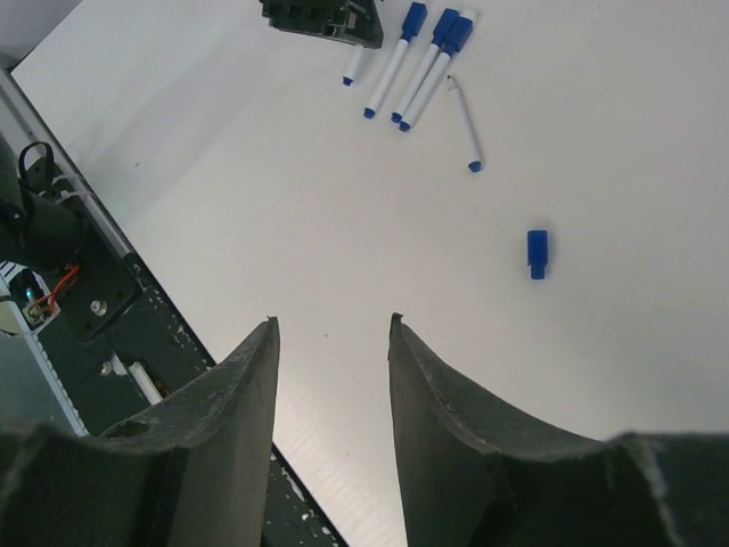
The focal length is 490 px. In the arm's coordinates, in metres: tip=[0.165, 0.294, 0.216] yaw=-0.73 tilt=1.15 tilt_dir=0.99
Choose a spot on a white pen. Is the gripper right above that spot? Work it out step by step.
White pen: at (471, 143)
Going straight down, the gripper lands at: (425, 364)
Error right in the picture: about 0.040 m
Error up in the picture: about 0.165 m
Picture right, in the arm's axes = (cos(yaw), sin(yaw)) = (cos(-0.73), sin(-0.73)) = (0.745, -0.667)
Picture up, in the arm's axes = (-sin(yaw), cos(yaw)) = (0.667, 0.745)
Move = error right * picture right + error up * picture up = 0.040 * (0.745, -0.667) + 0.165 * (0.667, 0.745) = (0.140, 0.096) m
Target = tip + move = (0.165, 0.294) + (0.140, 0.096) = (0.305, 0.390) m
Distance to move = sqrt(0.140^2 + 0.096^2) = 0.170 m
Lined up (within 0.02 m)? 0.170 >= 0.02, so no
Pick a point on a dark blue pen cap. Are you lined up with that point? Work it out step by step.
Dark blue pen cap: at (440, 33)
Going straight down, the gripper lands at: (425, 364)
Error right in the picture: about 0.022 m
Error up in the picture: about 0.265 m
Picture right, in the arm's axes = (cos(yaw), sin(yaw)) = (cos(-0.73), sin(-0.73)) = (0.745, -0.667)
Picture up, in the arm's axes = (-sin(yaw), cos(yaw)) = (0.667, 0.745)
Move = error right * picture right + error up * picture up = 0.022 * (0.745, -0.667) + 0.265 * (0.667, 0.745) = (0.193, 0.183) m
Target = tip + move = (0.165, 0.294) + (0.193, 0.183) = (0.358, 0.477) m
Distance to move = sqrt(0.193^2 + 0.183^2) = 0.266 m
Lined up (within 0.02 m)? 0.266 >= 0.02, so no
